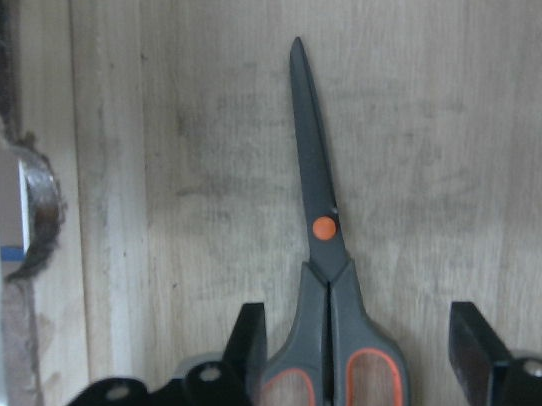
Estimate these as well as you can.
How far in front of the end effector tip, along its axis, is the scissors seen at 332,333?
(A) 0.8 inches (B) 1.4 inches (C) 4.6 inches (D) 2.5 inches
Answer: B
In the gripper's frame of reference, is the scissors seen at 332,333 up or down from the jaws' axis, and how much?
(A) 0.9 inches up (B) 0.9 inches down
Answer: B
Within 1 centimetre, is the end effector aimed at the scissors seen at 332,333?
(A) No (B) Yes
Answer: A
